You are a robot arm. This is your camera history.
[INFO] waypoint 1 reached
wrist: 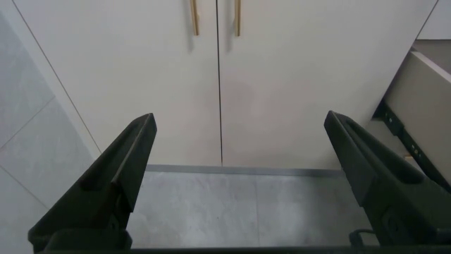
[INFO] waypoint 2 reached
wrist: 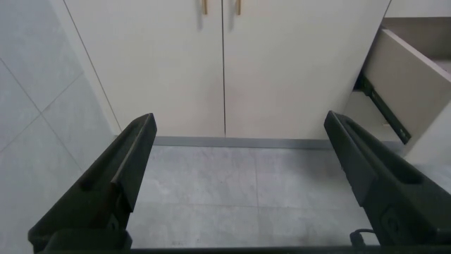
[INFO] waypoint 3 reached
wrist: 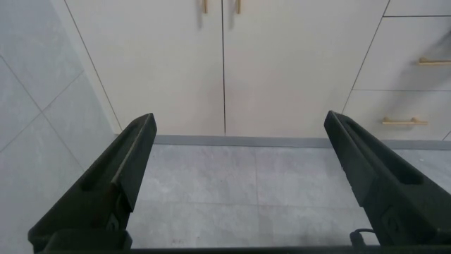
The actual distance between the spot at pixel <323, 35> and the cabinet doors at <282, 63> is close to 13.4 centimetres.
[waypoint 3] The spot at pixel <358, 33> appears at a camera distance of 63.6 centimetres.
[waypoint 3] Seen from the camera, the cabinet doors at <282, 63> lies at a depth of 70.8 centimetres.
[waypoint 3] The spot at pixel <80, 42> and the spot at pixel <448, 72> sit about 114.6 centimetres from each other.
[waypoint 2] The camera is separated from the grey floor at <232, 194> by 88.0 centimetres.
